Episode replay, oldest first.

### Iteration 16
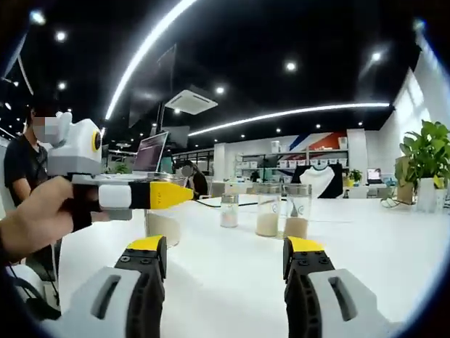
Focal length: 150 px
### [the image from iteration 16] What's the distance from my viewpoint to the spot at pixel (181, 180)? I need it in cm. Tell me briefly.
17.3 cm, roughly.

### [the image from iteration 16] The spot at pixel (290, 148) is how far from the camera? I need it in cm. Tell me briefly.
Approximately 515.0 cm.


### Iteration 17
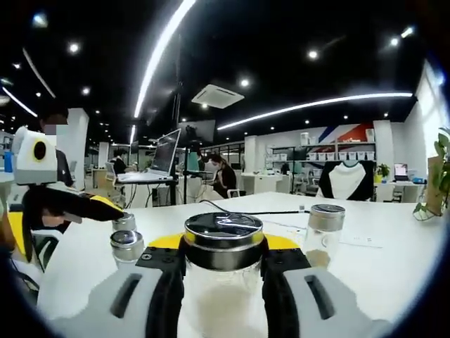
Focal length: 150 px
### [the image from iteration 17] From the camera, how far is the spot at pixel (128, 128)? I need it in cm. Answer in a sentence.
It's about 487.8 cm away.

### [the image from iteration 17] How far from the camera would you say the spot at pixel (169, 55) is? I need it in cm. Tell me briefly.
186.9 cm, roughly.


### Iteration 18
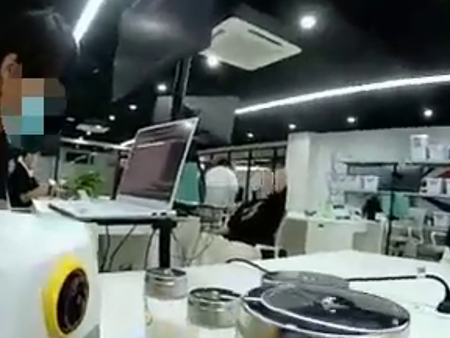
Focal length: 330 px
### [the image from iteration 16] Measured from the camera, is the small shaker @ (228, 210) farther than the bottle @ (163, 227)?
yes


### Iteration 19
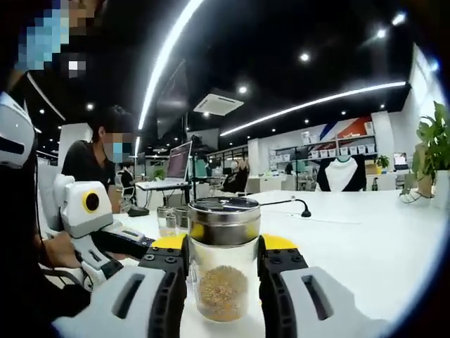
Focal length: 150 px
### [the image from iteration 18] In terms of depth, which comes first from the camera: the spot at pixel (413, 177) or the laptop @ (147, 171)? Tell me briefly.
Should be the laptop @ (147, 171).

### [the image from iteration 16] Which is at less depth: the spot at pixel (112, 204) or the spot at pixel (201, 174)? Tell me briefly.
The spot at pixel (112, 204), it seems.

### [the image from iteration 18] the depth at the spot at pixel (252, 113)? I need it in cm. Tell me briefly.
About 573.8 cm from the camera.

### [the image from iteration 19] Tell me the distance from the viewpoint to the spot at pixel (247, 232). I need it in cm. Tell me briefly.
8.8 cm, roughly.

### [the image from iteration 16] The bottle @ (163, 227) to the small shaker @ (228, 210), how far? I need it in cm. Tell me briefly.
Looks like 24.6 cm.

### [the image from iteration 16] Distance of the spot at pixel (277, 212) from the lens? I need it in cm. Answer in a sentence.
It's about 31.9 cm away.

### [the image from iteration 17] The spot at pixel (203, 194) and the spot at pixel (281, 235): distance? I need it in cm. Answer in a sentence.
They're about 175.2 cm apart.

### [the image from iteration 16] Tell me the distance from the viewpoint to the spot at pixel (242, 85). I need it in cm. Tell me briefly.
About 298.1 cm.

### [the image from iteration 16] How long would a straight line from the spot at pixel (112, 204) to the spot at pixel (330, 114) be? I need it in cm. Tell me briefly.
526.3 cm

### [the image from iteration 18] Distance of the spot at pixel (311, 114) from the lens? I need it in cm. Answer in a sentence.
It's roughly 574.9 cm from the lens.

